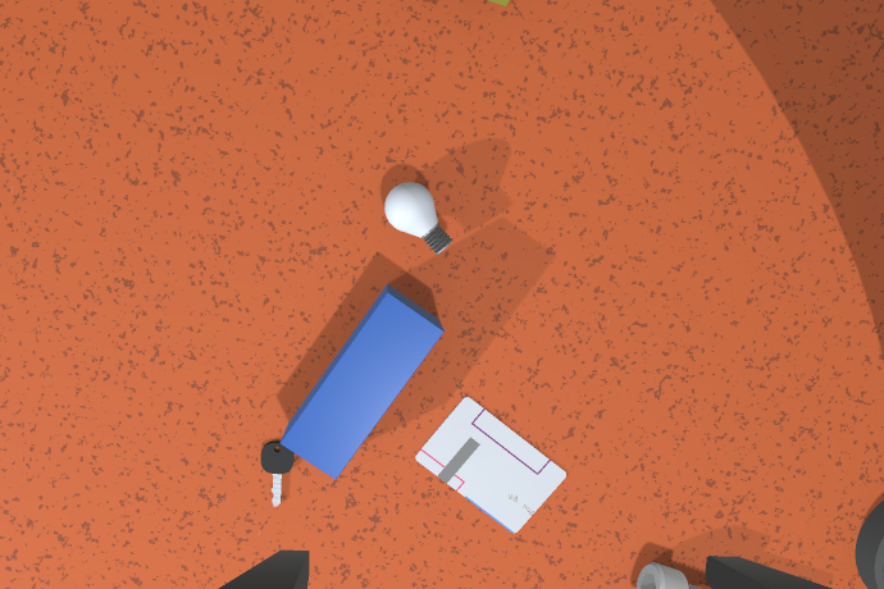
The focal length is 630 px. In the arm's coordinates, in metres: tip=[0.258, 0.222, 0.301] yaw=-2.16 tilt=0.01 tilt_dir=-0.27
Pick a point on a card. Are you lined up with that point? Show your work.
Card: pixel (490, 465)
Spot straight below the gripper: (427, 322)
Gap right in the image ≈ 0.046 m
Gap up in the image ≈ -0.101 m
Image right, in the arm's axes = (cos(yaw), sin(yaw)) = (cos(-2.16), sin(-2.16)) = (-0.556, -0.831)
Image up, in the arm's axes = (-sin(yaw), cos(yaw)) = (0.831, -0.556)
Move = gap right × image right + gap up × image up = 0.046 × (-0.556, -0.831) + (-0.101) × (0.831, -0.556) = (-0.110, 0.018) m
New position = tip + move = (0.258, 0.222) + (-0.110, 0.018) = (0.148, 0.240) m
Length of the move = √((-0.110)² + 0.018²) = 0.111 m
Lined up (within 0.02 m)? 0.111 ≥ 0.02, so no
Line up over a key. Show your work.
Key: pixel (277, 466)
Spot straight below the gripper: (427, 322)
Gap right in the image ≈ -0.091 m
Gap up in the image ≈ -0.103 m
Image right, in the arm's axes = (cos(yaw), sin(yaw)) = (cos(-2.16), sin(-2.16)) = (-0.556, -0.831)
Image up, in the arm's axes = (-sin(yaw), cos(yaw)) = (0.831, -0.556)
Move = gap right × image right + gap up × image up = -0.091 × (-0.556, -0.831) + (-0.103) × (0.831, -0.556) = (-0.035, 0.133) m
New position = tip + move = (0.258, 0.222) + (-0.035, 0.133) = (0.223, 0.355) m
Length of the move = √((-0.035)² + 0.133²) = 0.138 m
Lined up before moving (within 0.02 m)? 0.138 ≥ 0.02, so no
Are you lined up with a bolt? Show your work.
Bolt: pixel (669, 588)
Spot straight below the gripper: (427, 322)
Gap right in the image ≈ 0.157 m
Gap up in the image ≈ -0.167 m
Image right, in the arm's axes = (cos(yaw), sin(yaw)) = (cos(-2.16), sin(-2.16)) = (-0.556, -0.831)
Image up, in the arm's axes = (-sin(yaw), cos(yaw)) = (0.831, -0.556)
Move = gap right × image right + gap up × image up = 0.157 × (-0.556, -0.831) + (-0.167) × (0.831, -0.556) = (-0.226, -0.038) m
New position = tip + move = (0.258, 0.222) + (-0.226, -0.038) = (0.032, 0.184) m
Length of the move = √((-0.226)² + (-0.038)²) = 0.229 m
Lined up (within 0.02 m)? 0.229 ≥ 0.02, so no
